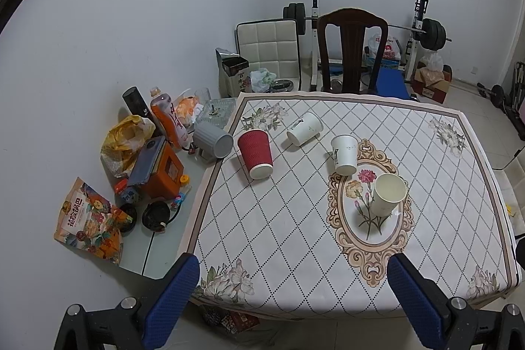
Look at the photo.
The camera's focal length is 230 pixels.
Which side of the red ribbed cup at pixel (256, 154) is the inner side, facing the cream cup at pixel (387, 194), in the image, left or right?

Right.

Is the orange box at pixel (162, 170) closer to the image's left edge than to its right edge?

Yes.

Looking from the camera, on which side of the red ribbed cup at pixel (256, 154) would you fail to find the white cup at pixel (344, 154), left or right?

Left.

Is the grey cup at pixel (214, 144) the wrong answer to 'which is more to the right in this image, the grey cup at pixel (214, 144) or the white cup at pixel (344, 154)?'

Yes.

